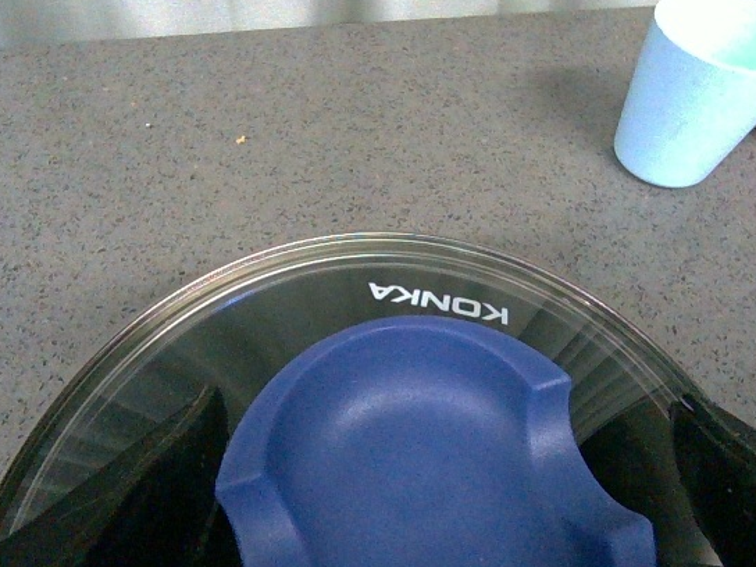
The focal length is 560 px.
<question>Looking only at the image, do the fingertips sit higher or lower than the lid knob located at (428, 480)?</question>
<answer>higher</answer>
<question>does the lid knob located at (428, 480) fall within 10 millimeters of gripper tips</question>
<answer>nope</answer>
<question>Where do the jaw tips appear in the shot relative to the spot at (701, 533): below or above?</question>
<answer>above</answer>
